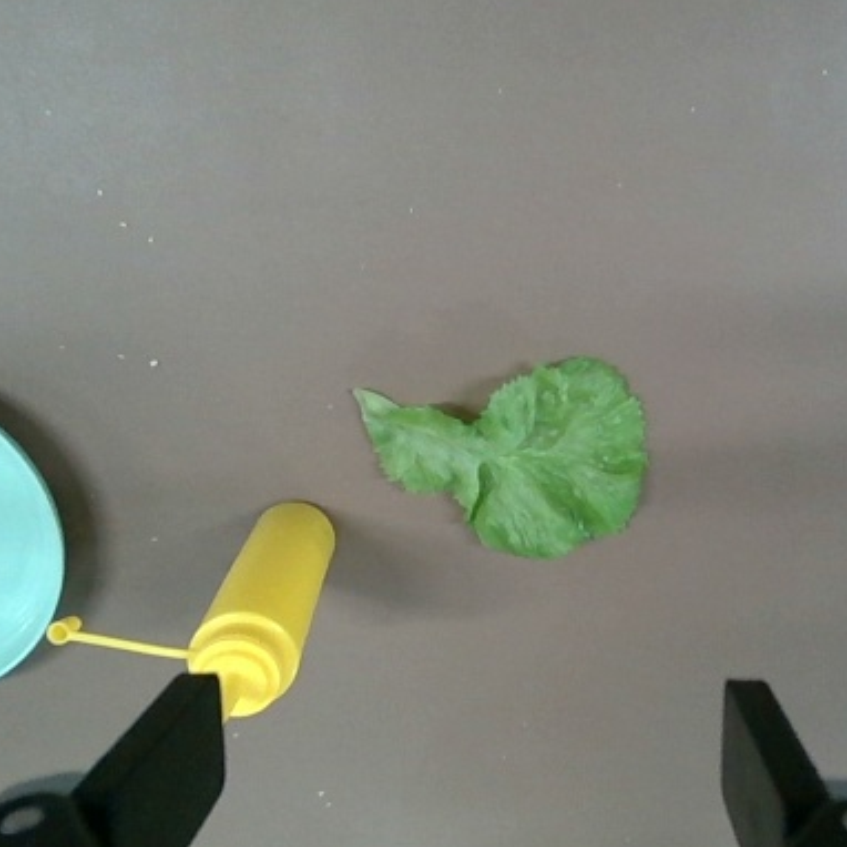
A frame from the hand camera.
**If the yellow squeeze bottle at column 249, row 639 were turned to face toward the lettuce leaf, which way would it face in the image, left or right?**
right

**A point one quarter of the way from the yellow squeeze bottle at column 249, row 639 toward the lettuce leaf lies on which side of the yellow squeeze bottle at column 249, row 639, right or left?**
right

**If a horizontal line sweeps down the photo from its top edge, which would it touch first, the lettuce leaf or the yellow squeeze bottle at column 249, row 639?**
the lettuce leaf

